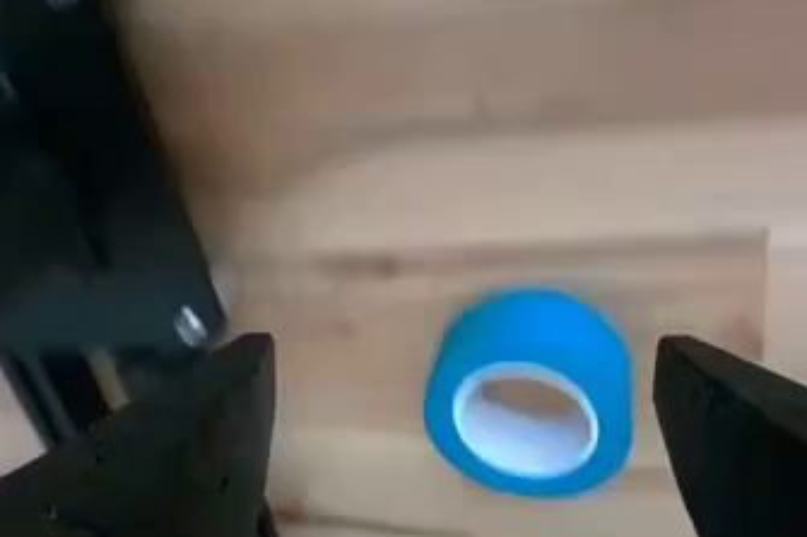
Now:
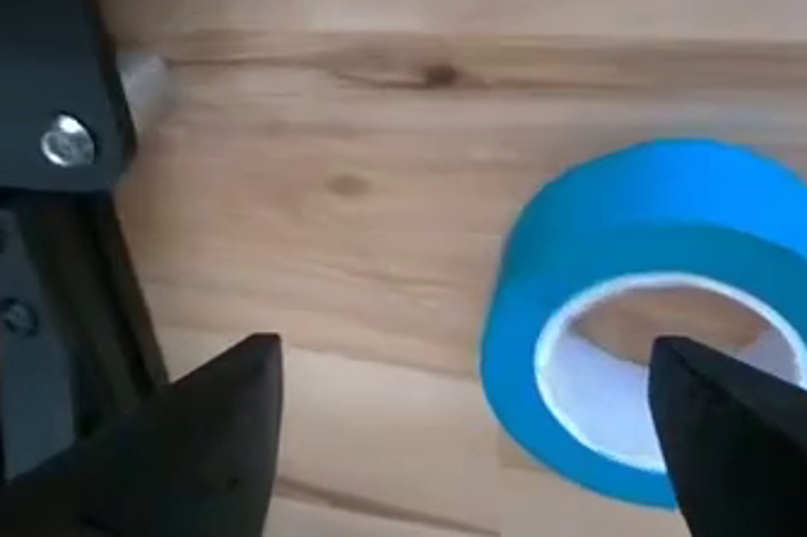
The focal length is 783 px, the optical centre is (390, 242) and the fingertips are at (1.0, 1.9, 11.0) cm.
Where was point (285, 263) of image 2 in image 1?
[309, 374]
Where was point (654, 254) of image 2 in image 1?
[509, 358]
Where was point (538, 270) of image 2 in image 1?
[454, 369]
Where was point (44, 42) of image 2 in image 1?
[170, 267]
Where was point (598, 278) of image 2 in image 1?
[487, 372]
